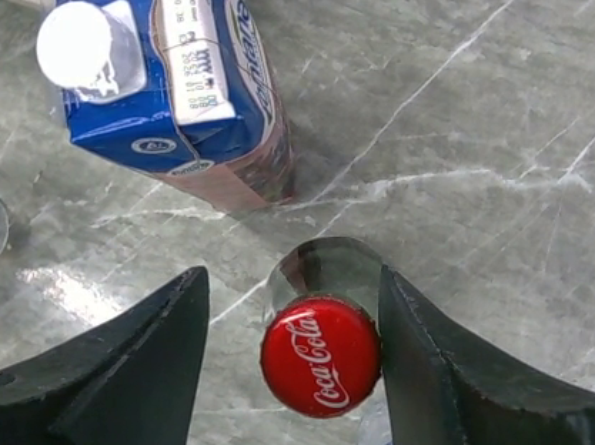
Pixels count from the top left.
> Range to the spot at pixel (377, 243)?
407 mm.
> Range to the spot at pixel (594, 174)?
396 mm.
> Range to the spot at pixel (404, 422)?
104 mm.
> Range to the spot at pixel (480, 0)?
409 mm.
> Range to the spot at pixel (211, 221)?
419 mm.
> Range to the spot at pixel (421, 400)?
86 mm.
